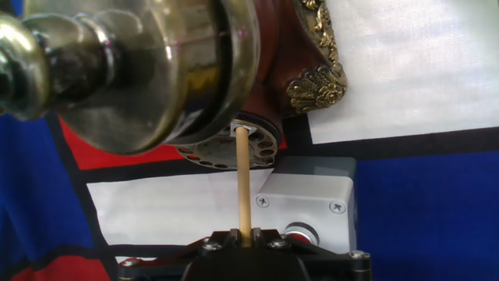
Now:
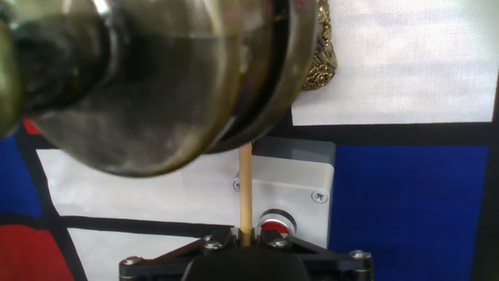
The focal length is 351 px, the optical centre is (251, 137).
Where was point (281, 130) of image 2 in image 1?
[303, 149]
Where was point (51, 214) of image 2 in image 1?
[100, 244]
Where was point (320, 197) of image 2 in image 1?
[338, 207]
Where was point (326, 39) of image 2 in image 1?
[333, 60]
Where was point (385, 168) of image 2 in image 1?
[408, 180]
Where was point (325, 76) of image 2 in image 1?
[335, 94]
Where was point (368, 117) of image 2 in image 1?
[384, 131]
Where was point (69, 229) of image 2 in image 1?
[116, 258]
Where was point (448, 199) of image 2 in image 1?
[477, 207]
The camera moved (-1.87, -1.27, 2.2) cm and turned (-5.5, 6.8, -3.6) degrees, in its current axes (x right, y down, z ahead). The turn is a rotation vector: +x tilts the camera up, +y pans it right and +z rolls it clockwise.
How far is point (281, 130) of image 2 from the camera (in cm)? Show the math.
In image 1: (303, 149)
Lens distortion: small
Without the rotation = (303, 149) rotated by (5.5, -6.8, 3.6) degrees = (261, 117)
Parallax in x = 261 - 281 = -20 px
Pixels from centre = 261 - 251 = 10 px
Depth = (focal length · move right - pixels from centre · move ahead) / parallax = (351 · (-1.87) - 10 · 2.2) / (-20) = (-656.37 - 22) / (-20) = -678.37 / (-20) = 33.9 cm
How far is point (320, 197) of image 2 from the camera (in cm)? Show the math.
In image 1: (338, 207)
Lens distortion: small
Without the rotation = (338, 207) rotated by (5.5, -6.8, 3.6) degrees = (291, 175)
Parallax in x = 291 - 320 = -29 px
Pixels from centre = 291 - 251 = 40 px
Depth = (focal length · move right - pixels from centre · move ahead) / parallax = (351 · (-1.87) - 40 · 2.2) / (-29) = (-656.37 - 88) / (-29) = -744.37 / (-29) = 25.7 cm
